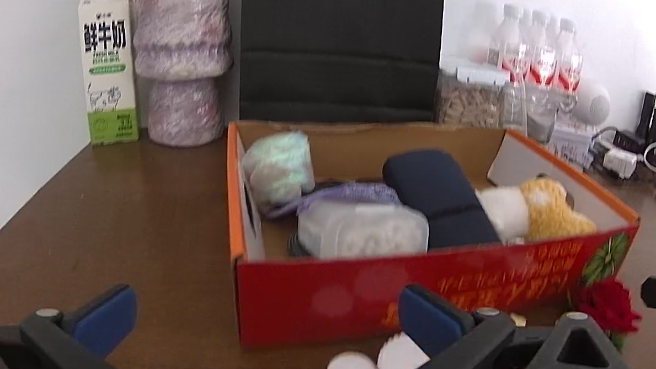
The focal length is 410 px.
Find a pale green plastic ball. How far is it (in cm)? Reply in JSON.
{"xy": [279, 166], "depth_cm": 34.4}
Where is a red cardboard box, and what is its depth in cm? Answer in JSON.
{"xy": [382, 297], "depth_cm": 22.6}
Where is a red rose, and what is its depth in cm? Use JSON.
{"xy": [606, 305], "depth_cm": 21.5}
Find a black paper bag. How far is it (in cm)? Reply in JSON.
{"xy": [341, 10], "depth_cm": 47.3}
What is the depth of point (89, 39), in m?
0.502
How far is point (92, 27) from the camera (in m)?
0.497
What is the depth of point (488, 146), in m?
0.446
